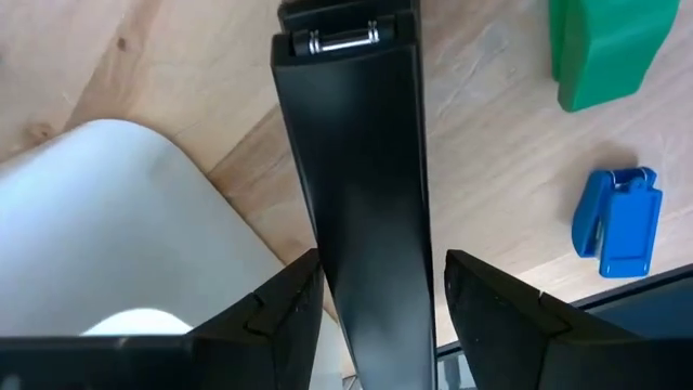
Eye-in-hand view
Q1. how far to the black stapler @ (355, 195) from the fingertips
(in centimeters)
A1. 3.5

